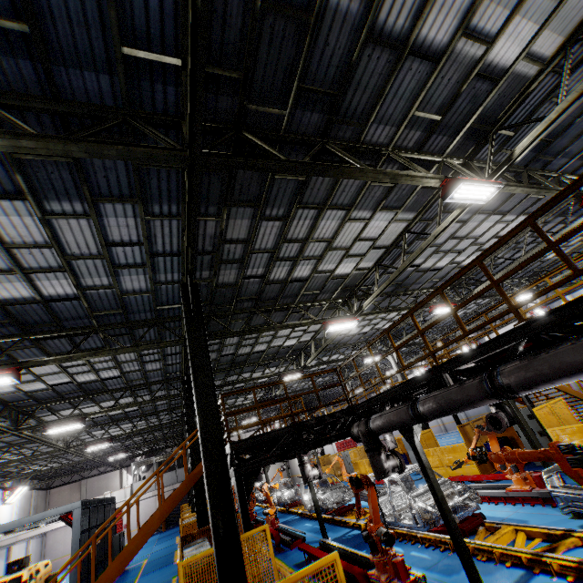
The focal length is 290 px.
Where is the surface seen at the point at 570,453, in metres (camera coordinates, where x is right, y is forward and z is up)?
(3.40, 3.55, -1.97)

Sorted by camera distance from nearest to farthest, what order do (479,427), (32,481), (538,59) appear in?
1. (538,59)
2. (479,427)
3. (32,481)

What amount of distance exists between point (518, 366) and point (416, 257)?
6.39m

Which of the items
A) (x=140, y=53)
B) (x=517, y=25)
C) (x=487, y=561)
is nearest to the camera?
(x=140, y=53)

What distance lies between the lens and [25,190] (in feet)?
18.2

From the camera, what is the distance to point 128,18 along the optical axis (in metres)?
4.04

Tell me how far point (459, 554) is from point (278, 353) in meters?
13.7

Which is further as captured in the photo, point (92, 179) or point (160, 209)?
point (160, 209)

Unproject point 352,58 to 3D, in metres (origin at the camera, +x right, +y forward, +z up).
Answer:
(1.10, 5.22, 4.17)

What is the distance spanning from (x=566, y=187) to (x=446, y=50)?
3.63 meters

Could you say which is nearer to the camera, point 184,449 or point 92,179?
point 92,179

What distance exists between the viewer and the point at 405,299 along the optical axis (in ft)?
56.1

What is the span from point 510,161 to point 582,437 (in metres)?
9.93

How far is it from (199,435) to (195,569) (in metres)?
2.96

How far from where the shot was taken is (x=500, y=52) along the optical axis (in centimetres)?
599

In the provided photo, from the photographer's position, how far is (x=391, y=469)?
25.3ft

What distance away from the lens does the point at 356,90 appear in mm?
5805

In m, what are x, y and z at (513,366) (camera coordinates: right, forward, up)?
(3.39, 4.46, -1.15)

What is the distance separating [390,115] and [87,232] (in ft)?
24.4

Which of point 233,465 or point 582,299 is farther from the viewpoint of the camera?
point 233,465

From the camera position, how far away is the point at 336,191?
26.3 feet

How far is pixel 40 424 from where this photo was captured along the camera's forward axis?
14.2 m

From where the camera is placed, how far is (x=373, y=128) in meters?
6.66
